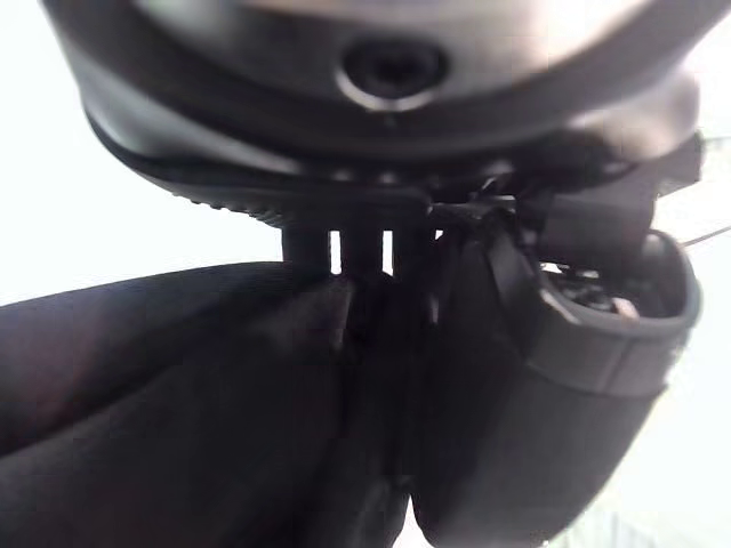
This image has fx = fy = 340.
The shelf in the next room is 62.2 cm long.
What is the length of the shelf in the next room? The shelf in the next room is 62.2 cm long.
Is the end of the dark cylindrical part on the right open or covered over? It is open, with some of its inside showing.
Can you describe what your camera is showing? A close-up view of dark mechanical parts, with a rounded metallic piece holding a round recessed screw at the top and large black shapes below, against a washed-out white background.
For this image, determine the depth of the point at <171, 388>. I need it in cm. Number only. 6.2
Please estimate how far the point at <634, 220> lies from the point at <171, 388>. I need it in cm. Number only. 8.0
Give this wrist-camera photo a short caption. Close-up of dark gripper parts against a bright background
